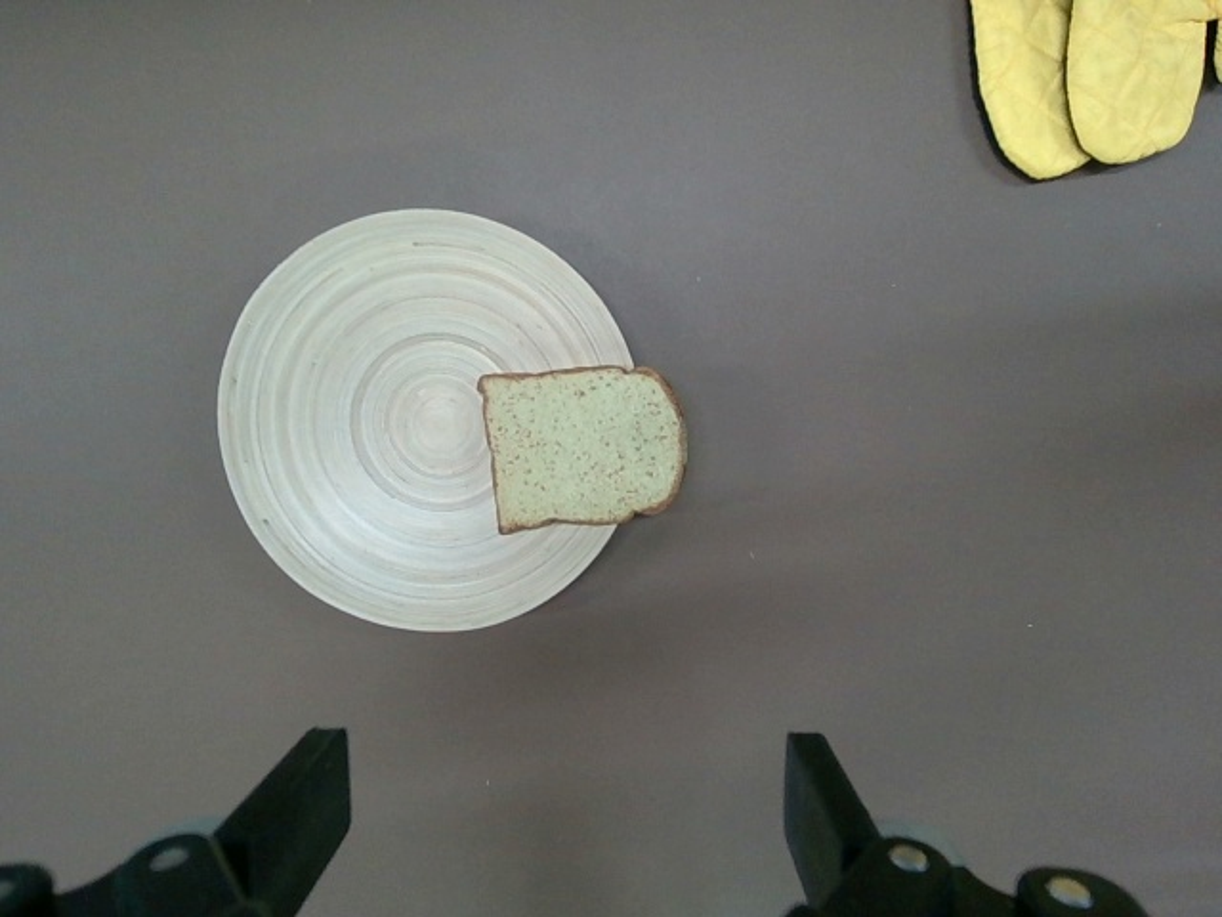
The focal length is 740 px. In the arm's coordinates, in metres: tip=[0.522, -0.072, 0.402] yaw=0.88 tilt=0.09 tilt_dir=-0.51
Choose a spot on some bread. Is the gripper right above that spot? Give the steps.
Bread: at (587, 444)
Spot straight below the gripper: (594, 466)
Gap right in the picture ≈ -0.004 m
Gap up in the picture ≈ 0.016 m
Picture right, in the arm's axes = (cos(yaw), sin(yaw)) = (cos(0.88), sin(0.88)) = (0.637, 0.771)
Picture up, in the arm's axes = (-sin(yaw), cos(yaw)) = (-0.771, 0.637)
Move = gap right × picture right + gap up × picture up = -0.004 × (0.637, 0.771) + 0.016 × (-0.771, 0.637) = (-0.015, 0.007) m
New position = tip + move = (0.522, -0.072) + (-0.015, 0.007) = (0.507, -0.065) m
Distance to move = √((-0.015)² + 0.007²) = 0.017 m
Lined up (within 0.02 m)? 0.017 < 0.02, so yes
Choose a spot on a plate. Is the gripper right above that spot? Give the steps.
Plate: at (354, 449)
Spot straight below the gripper: (594, 466)
Gap right in the picture ≈ -0.179 m
Gap up in the picture ≈ 0.009 m
Picture right, in the arm's axes = (cos(yaw), sin(yaw)) = (cos(0.88), sin(0.88)) = (0.637, 0.771)
Picture up, in the arm's axes = (-sin(yaw), cos(yaw)) = (-0.771, 0.637)
Move = gap right × picture right + gap up × picture up = -0.179 × (0.637, 0.771) + 0.009 × (-0.771, 0.637) = (-0.121, -0.132) m
New position = tip + move = (0.522, -0.072) + (-0.121, -0.132) = (0.401, -0.204) m
Distance to move = √((-0.121)² + (-0.132)²) = 0.179 m
Lined up (within 0.02 m)? 0.179 ≥ 0.02, so no
